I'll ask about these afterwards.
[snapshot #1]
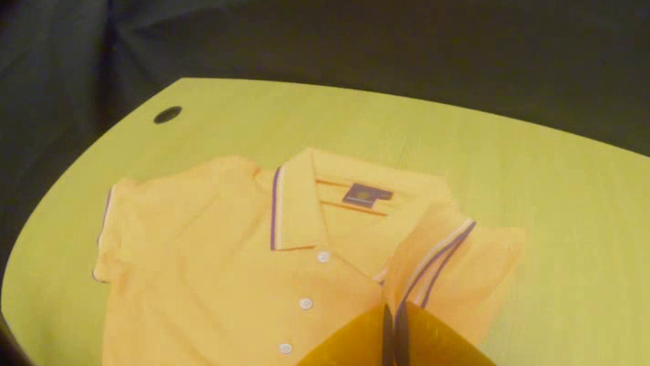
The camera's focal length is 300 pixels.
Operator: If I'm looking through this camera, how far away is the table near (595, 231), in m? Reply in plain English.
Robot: About 0.192 m from the camera.
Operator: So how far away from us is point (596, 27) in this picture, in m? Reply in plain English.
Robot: Close to 0.187 m.
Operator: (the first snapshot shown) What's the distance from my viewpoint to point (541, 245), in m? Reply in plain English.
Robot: Looks like 0.196 m.
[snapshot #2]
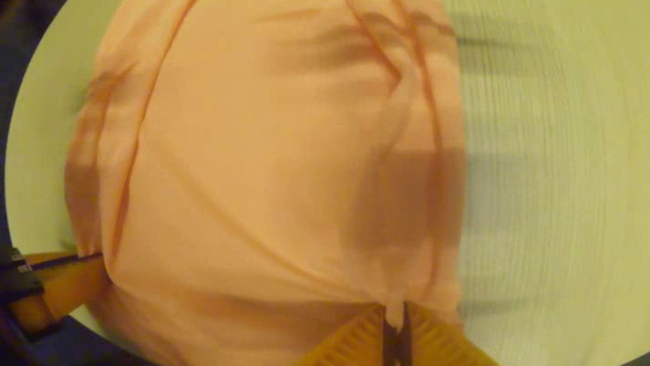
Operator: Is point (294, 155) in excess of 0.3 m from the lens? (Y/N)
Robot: N
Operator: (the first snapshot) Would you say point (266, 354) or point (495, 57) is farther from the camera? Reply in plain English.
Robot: Point (495, 57) is more distant.
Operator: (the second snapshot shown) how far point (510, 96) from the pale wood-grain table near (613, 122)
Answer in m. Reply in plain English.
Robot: Looks like 0.068 m.
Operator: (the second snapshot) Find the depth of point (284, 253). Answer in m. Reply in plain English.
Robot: It's 0.134 m away.
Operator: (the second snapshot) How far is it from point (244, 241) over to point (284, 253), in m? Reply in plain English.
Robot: 0.022 m or so.
